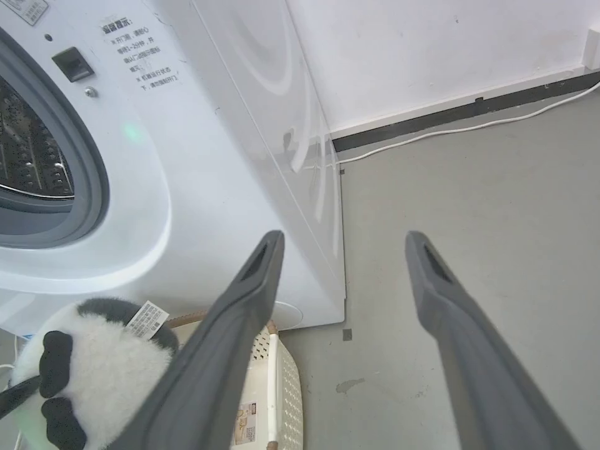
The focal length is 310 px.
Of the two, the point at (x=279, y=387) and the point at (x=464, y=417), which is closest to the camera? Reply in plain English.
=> It's the point at (x=464, y=417).
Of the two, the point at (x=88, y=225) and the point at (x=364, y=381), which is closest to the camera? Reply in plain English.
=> It's the point at (x=88, y=225).
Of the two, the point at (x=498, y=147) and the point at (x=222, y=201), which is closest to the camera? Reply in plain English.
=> It's the point at (x=222, y=201).
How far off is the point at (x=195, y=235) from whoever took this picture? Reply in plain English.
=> I'd estimate 358 mm.
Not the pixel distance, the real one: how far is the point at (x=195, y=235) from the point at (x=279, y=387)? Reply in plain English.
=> 198 mm or so.
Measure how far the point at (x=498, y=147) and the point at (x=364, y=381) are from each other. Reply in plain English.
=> Roughly 597 mm.
